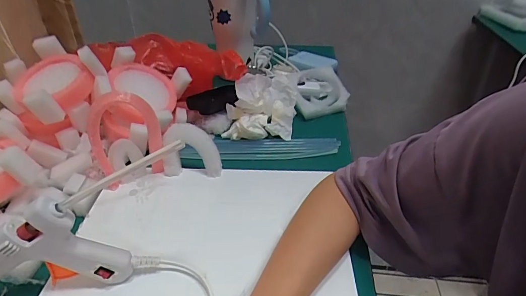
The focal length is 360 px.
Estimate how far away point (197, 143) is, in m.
0.462
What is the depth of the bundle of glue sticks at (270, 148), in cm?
54.1
